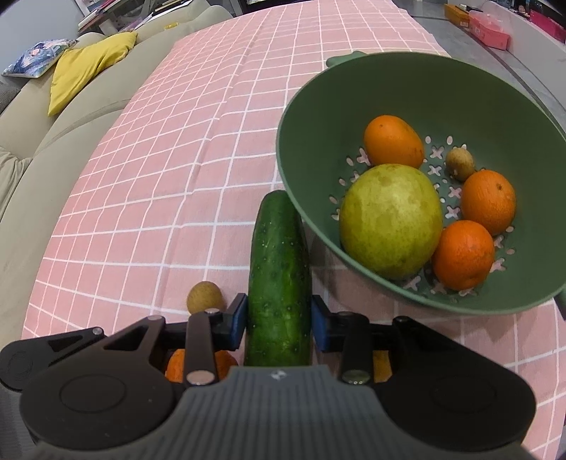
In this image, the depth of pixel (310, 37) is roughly 38 cm.
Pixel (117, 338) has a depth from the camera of 7 cm.
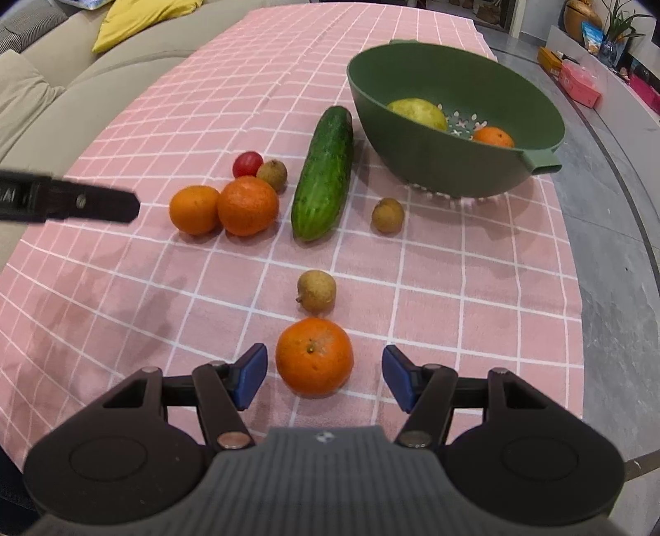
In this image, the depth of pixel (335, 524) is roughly 3 cm.
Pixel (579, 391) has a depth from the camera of 16 cm.
